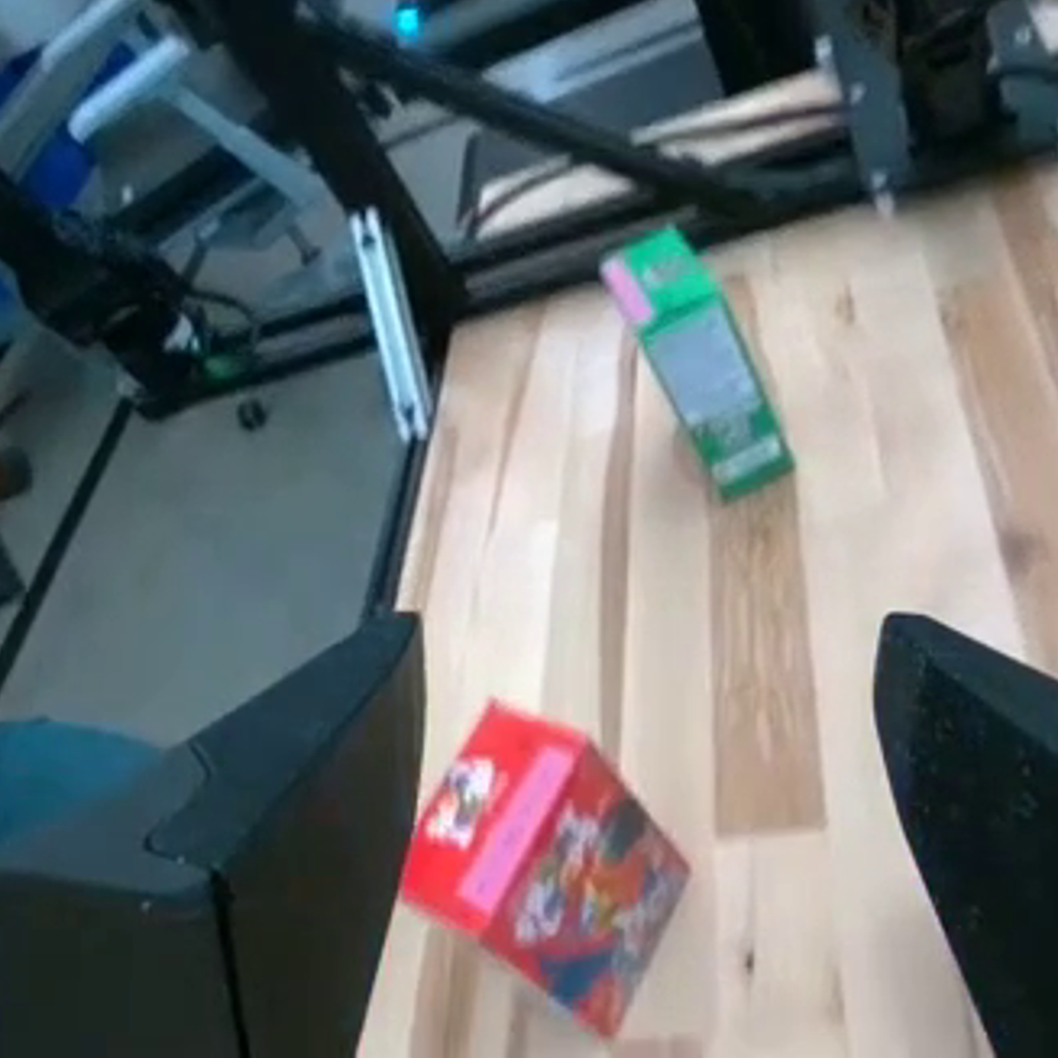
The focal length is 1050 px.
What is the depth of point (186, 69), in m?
2.016
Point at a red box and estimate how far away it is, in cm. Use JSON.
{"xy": [541, 865], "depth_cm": 33.6}
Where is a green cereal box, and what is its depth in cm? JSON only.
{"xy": [658, 279], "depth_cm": 49.6}
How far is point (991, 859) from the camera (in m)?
0.083
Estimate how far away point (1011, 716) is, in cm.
8.0
